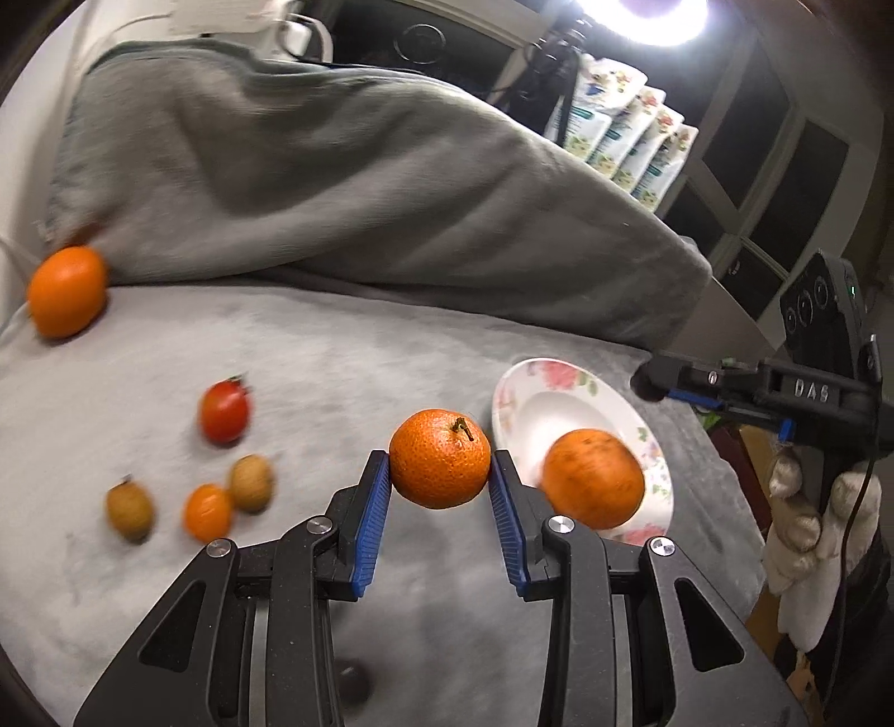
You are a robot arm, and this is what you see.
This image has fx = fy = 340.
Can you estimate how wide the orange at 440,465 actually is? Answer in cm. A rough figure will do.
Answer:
Close to 3 centimeters.
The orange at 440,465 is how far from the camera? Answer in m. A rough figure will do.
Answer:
Roughly 0.11 meters.
